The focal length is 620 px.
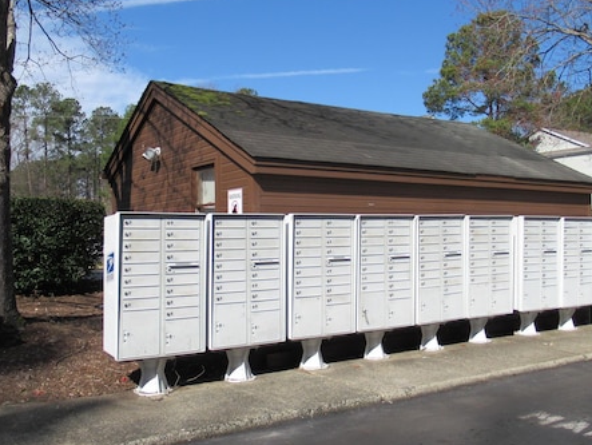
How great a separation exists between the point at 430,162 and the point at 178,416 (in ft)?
28.8

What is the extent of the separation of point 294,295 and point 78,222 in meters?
6.53

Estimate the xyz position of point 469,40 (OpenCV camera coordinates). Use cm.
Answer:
(1122, -1177, 4013)

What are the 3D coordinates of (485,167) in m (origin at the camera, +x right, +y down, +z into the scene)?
(4.23, -1.23, 13.89)

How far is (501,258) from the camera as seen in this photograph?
9.19 metres

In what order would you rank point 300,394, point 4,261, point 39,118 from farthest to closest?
point 39,118, point 4,261, point 300,394

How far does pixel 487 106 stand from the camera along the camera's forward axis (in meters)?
42.8

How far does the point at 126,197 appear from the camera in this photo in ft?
54.3

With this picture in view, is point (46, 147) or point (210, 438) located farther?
point (46, 147)

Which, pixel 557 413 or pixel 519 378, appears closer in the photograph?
pixel 557 413

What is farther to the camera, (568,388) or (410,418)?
(568,388)

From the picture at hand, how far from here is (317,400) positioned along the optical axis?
20.0ft

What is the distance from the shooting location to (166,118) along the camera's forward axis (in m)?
13.8

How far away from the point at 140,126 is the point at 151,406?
10.8 metres

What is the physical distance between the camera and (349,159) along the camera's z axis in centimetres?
1118

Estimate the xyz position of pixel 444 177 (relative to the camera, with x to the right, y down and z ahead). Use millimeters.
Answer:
(3004, -925, 12599)

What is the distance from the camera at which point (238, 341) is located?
6.51 meters

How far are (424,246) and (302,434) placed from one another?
3.76m

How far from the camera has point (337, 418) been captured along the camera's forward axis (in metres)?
5.73

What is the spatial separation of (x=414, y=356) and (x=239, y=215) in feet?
10.8

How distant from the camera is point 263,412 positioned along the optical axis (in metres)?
5.65

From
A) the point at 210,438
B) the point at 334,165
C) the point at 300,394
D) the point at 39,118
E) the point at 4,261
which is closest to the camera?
the point at 210,438

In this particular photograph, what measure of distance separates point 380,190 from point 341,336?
4.43 m
